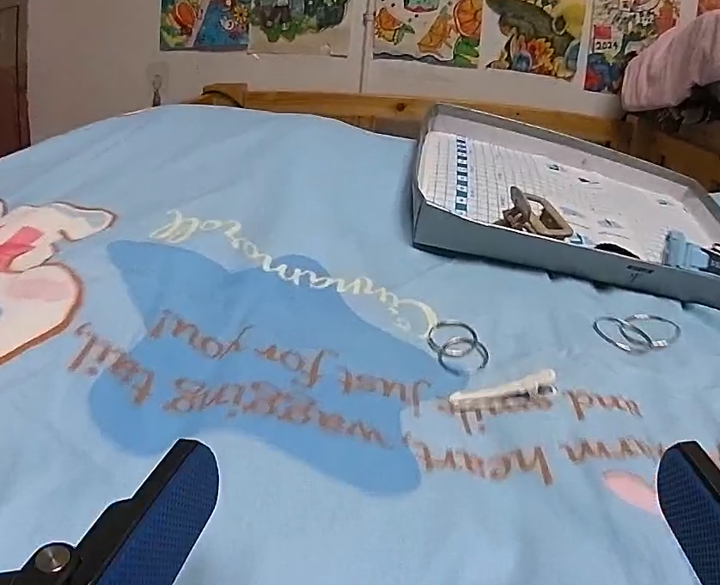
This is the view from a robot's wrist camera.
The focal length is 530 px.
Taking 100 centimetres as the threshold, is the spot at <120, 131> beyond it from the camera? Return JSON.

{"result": false}

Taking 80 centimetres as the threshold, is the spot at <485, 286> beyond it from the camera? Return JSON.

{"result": false}

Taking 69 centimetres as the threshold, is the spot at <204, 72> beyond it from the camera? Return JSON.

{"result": true}

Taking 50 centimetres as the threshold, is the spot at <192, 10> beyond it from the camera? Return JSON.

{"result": true}

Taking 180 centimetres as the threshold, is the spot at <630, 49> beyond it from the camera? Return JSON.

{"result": false}

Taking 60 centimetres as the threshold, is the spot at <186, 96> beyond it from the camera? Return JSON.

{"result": true}

